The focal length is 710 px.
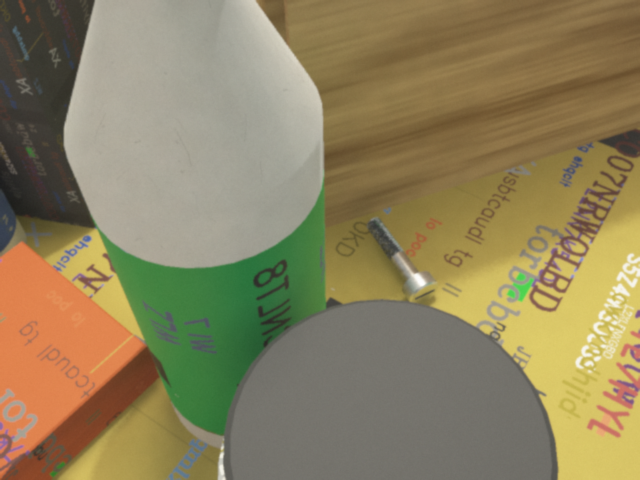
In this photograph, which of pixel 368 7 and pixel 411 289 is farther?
pixel 411 289

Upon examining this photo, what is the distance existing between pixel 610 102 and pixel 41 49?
0.895 feet

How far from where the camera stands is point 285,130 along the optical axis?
168 millimetres

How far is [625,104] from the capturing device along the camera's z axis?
370 millimetres

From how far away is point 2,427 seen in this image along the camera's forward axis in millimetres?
261

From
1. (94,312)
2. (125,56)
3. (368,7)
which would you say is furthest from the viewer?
(94,312)

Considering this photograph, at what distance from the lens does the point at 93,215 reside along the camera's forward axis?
0.186 m

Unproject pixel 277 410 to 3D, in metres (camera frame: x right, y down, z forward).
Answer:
(-0.011, 0.043, 0.177)

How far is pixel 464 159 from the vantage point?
1.156 feet

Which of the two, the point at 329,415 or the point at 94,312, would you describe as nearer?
the point at 329,415

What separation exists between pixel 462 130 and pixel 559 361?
114mm

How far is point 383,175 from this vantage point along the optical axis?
337 millimetres

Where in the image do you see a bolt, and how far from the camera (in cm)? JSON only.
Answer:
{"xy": [413, 279], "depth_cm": 31.5}

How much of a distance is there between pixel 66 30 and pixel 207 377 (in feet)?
0.540

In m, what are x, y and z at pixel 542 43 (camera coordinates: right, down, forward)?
(0.097, -0.086, 0.310)

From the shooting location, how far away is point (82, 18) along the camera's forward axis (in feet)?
1.013

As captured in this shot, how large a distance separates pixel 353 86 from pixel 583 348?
151 millimetres

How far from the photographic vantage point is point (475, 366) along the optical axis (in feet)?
0.602
